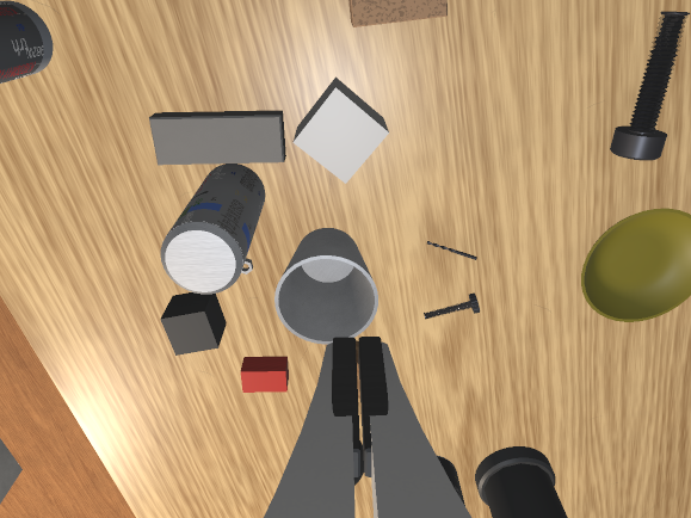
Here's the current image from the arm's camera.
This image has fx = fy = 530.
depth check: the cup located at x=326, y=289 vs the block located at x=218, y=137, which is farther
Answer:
The cup
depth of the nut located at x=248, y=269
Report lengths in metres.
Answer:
0.491 metres
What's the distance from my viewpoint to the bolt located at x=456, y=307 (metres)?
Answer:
0.507 metres
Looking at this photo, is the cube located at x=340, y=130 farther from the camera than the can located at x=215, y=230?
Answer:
Yep
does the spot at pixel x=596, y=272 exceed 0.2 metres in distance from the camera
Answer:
Yep
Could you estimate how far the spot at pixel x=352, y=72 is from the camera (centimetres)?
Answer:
42.0 centimetres
